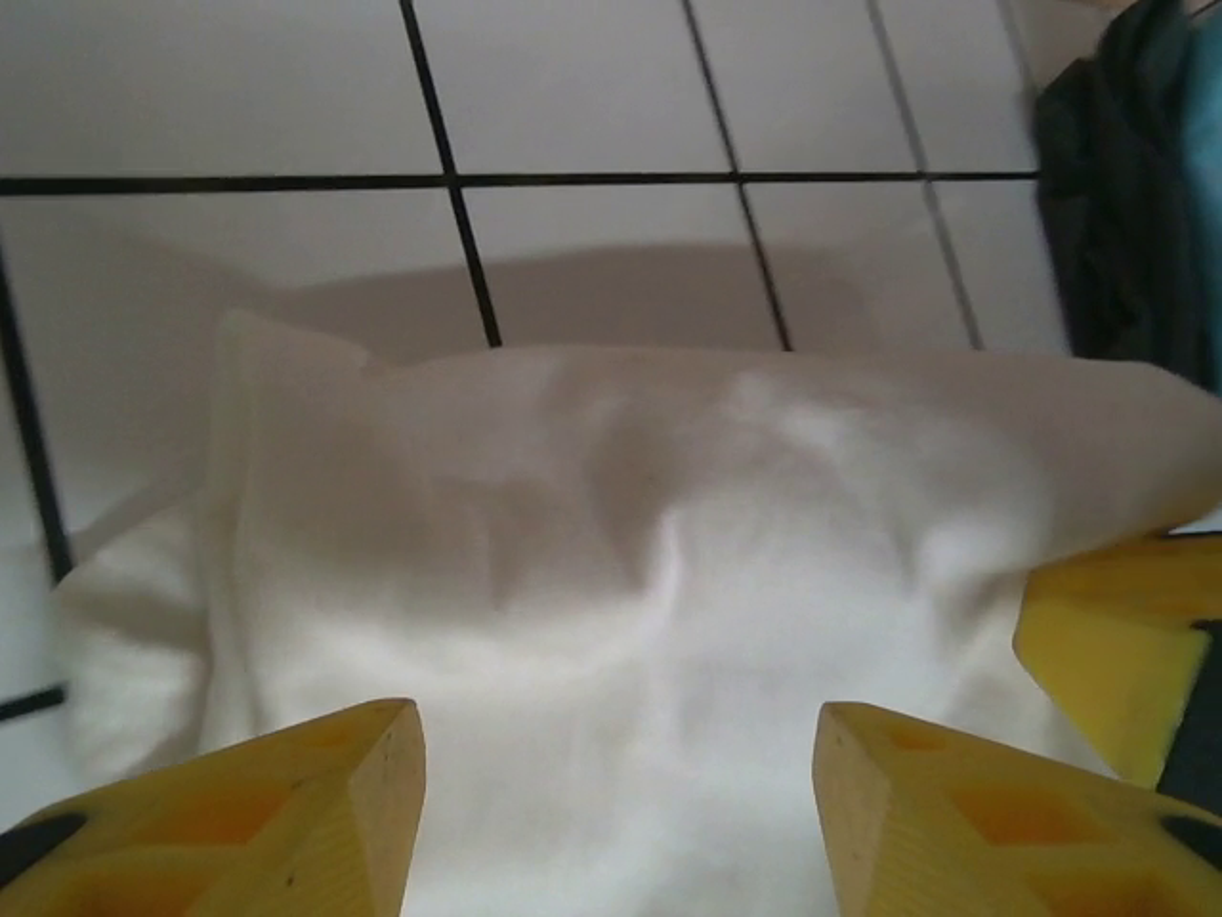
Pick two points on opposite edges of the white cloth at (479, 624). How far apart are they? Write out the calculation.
Physical span ≈ 20.2 cm
Endpoints: (60, 602), (1008, 652)
Span in pixels = √((1008 - 60)² + (652 - 602)²) = 949 px
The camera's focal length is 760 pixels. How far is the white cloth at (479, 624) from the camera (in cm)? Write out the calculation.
Distance from the camera = focal length · physical span / span in pixels = 760 · 20.2 / 949 = 16.2 cm
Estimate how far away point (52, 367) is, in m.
0.148
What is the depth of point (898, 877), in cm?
6.9
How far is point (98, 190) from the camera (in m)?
0.157
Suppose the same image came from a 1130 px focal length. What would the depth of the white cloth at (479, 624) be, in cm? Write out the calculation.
Distance from the camera = focal length · physical span / span in pixels = 1130 · 20.2 / 949 = 24.1 cm
